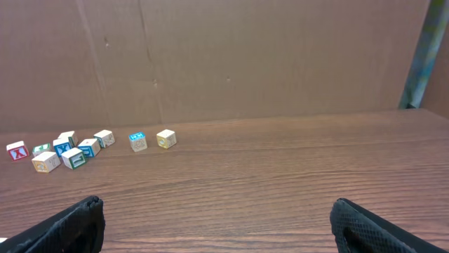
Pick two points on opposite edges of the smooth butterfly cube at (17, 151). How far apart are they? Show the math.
Physical span ~ 3.8 cm
Endpoints: (15, 142), (20, 158)
Span in pixels = sqrt((20 - 15)**2 + (158 - 142)**2) = 17 px
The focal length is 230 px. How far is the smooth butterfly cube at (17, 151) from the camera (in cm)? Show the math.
Depth = focal length * physical span / span in pixels = 230 * 3.8 / 17 = 51.4 cm
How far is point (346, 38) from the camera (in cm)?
55.2
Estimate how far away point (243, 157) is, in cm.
46.3
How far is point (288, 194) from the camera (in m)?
0.36
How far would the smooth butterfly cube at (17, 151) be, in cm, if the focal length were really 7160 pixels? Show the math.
Depth = focal length * physical span / span in pixels = 7160 * 3.8 / 17 = 1600.5 cm
